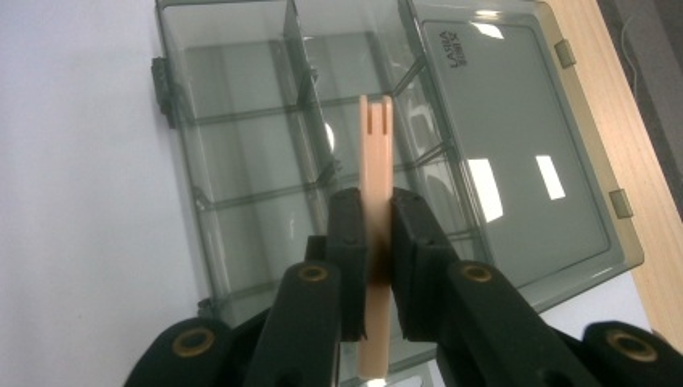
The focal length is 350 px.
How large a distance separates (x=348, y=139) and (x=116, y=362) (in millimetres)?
165

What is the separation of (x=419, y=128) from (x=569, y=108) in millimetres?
126

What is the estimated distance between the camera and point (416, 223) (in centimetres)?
8.0

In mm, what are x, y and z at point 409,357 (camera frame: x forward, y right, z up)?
(157, 31, -74)

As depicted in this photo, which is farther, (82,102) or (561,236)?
(561,236)

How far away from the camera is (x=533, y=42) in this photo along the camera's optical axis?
10.06 inches

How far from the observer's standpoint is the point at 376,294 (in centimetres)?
9.0

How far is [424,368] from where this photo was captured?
0.157 metres

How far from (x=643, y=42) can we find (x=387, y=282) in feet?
5.748

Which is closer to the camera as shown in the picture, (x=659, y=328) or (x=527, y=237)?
(x=527, y=237)

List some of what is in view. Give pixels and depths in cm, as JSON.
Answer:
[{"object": "small wooden fork", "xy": [374, 171], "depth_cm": 8.4}]

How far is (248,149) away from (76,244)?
0.096m

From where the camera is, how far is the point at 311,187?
7.91 inches

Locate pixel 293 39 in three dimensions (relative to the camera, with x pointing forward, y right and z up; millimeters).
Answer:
(191, -26, 84)

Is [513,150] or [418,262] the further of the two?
[513,150]

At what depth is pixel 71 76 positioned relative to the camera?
7.23 inches

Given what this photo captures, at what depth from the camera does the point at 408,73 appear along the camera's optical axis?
8.25 inches

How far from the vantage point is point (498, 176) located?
23.1cm
